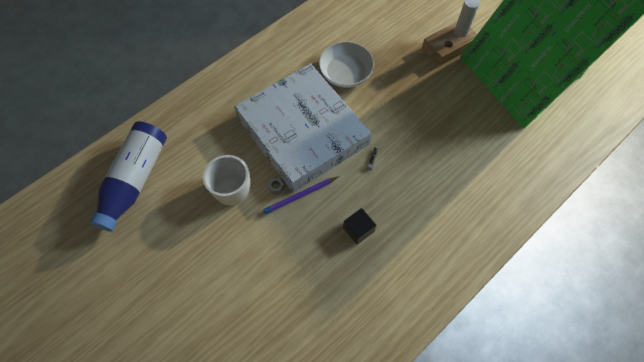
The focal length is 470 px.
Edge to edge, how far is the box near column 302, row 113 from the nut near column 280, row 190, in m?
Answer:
0.005
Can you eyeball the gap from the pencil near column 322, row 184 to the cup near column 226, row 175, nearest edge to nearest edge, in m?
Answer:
0.030
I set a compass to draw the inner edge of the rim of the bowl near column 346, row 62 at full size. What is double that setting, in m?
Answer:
0.081
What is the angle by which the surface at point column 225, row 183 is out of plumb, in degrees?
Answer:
89
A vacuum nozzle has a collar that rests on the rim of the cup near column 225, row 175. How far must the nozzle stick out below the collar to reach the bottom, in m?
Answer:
0.042
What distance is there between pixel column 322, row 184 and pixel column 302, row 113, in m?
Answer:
0.107
